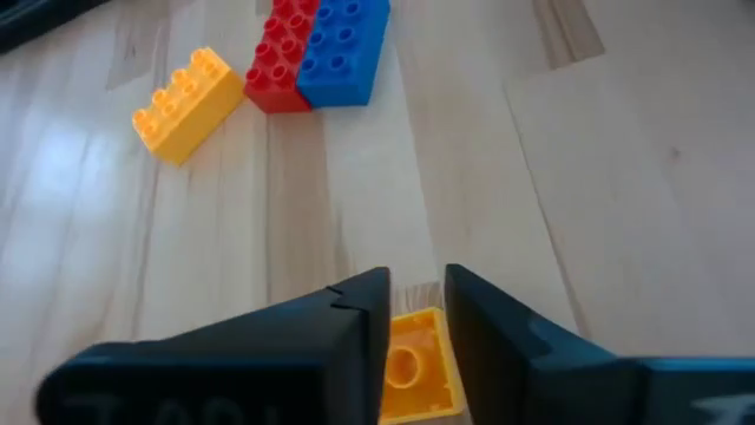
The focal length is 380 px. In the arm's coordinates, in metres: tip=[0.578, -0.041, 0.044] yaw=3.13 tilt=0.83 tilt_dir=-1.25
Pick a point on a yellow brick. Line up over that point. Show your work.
Yellow brick: at (415, 366)
Spot straight below the gripper: (443, 307)
Gap right in the image ≈ -0.011 m
Gap up in the image ≈ -0.021 m
Image right, in the arm's axes = (cos(yaw), sin(yaw)) = (cos(3.13), sin(3.13)) = (-1.000, 0.012)
Image up, in the arm's axes = (-sin(yaw), cos(yaw)) = (-0.012, -1.000)
Move = gap right × image right + gap up × image up = -0.011 × (-1.000, 0.012) + (-0.021) × (-0.012, -1.000) = (0.011, 0.021) m
Target = tip + move = (0.578, -0.041) + (0.011, 0.021) = (0.589, -0.020) m
Distance to move = √(0.011² + 0.021²) = 0.024 m
Lined up before moving (within 0.02 m)? 0.024 ≥ 0.02, so no
